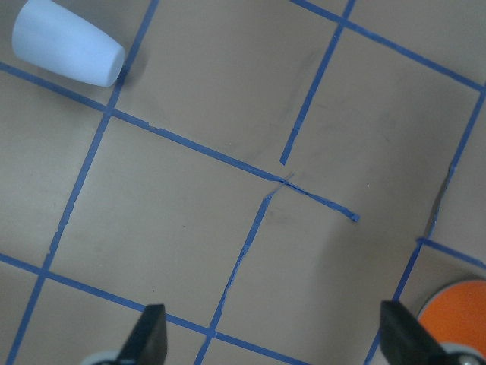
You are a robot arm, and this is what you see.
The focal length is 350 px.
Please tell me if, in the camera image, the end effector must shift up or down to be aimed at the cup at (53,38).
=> up
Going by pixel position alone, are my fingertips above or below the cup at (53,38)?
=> below
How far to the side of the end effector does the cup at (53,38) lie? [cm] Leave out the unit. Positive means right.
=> -22.8
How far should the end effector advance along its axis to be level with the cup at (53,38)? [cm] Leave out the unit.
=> 25.2
